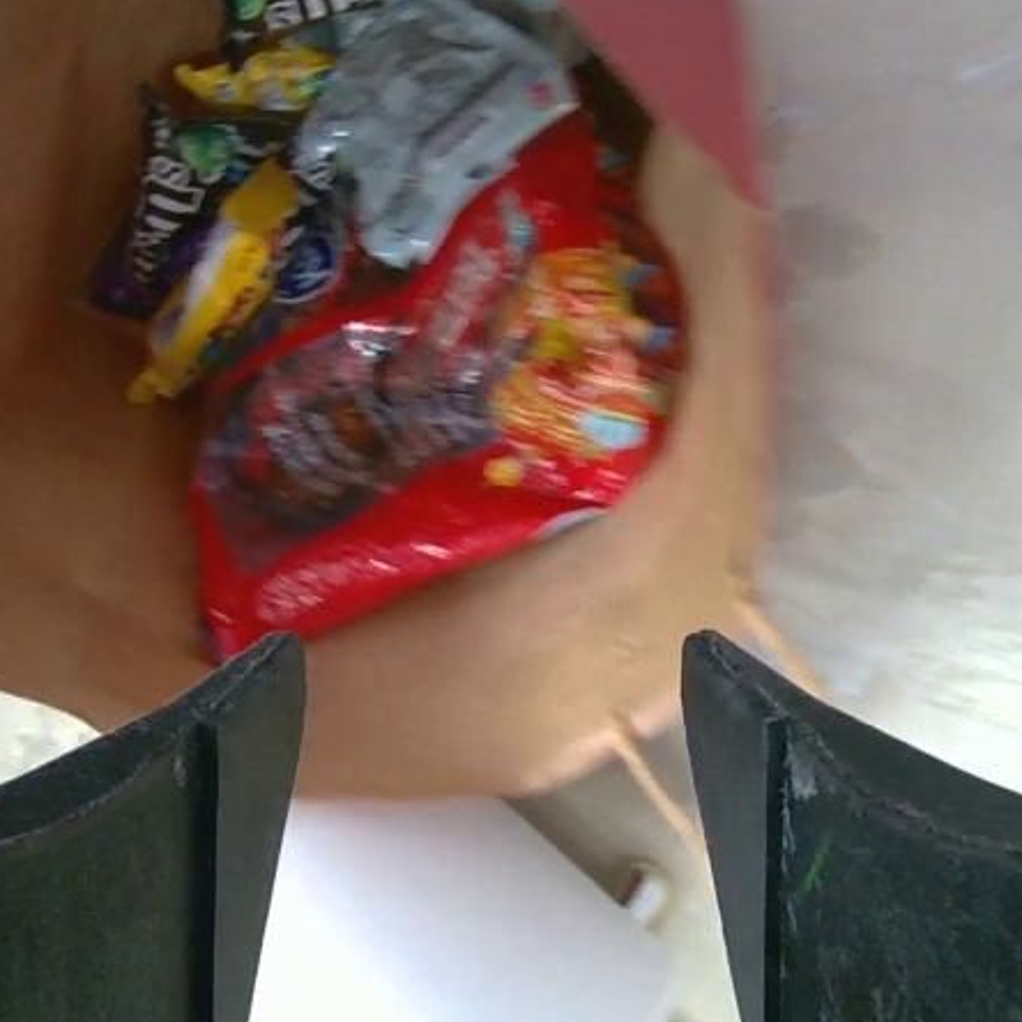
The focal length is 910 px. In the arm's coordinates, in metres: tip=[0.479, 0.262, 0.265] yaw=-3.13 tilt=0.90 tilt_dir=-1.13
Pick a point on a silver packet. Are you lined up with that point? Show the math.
Silver packet: pixel (426, 116)
Going straight down, the gripper lands at: (710, 564)
Gap right in the picture ≈ -0.106 m
Gap up in the picture ≈ 0.152 m
Picture right, in the arm's axes = (cos(yaw), sin(yaw)) = (cos(-3.13), sin(-3.13)) = (-1.000, -0.012)
Picture up, in the arm's axes = (-sin(yaw), cos(yaw)) = (0.012, -1.000)
Move = gap right × picture right + gap up × picture up = -0.106 × (-1.000, -0.012) + 0.152 × (0.012, -1.000) = (0.108, -0.151) m
New position = tip + move = (0.479, 0.262) + (0.108, -0.151) = (0.587, 0.111) m
Distance to move = √(0.108² + (-0.151)²) = 0.186 m
Lined up (within 0.02 m)? 0.186 ≥ 0.02, so no
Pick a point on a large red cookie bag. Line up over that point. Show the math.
Large red cookie bag: pixel (440, 450)
Going straight down, the gripper lands at: (710, 564)
Gap right in the picture ≈ -0.105 m
Gap up in the picture ≈ 0.035 m
Picture right, in the arm's axes = (cos(yaw), sin(yaw)) = (cos(-3.13), sin(-3.13)) = (-1.000, -0.012)
Picture up, in the arm's axes = (-sin(yaw), cos(yaw)) = (0.012, -1.000)
Move = gap right × picture right + gap up × picture up = -0.105 × (-1.000, -0.012) + 0.035 × (0.012, -1.000) = (0.105, -0.034) m
New position = tip + move = (0.479, 0.262) + (0.105, -0.034) = (0.584, 0.228) m
Distance to move = √(0.105² + (-0.034)²) = 0.110 m
Lined up before moving (within 0.02 m)? 0.110 ≥ 0.02, so no
